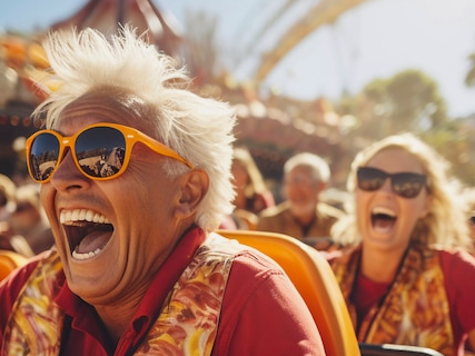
Query: Tell me the distance from the viewpoint to the blonde woman seen at x=424, y=297. Measure in m.
Result: 1.62m
Query: If I'm looking through this camera, how far away is the black sunglasses seen at x=397, y=181? Measure in m.
Result: 1.72m
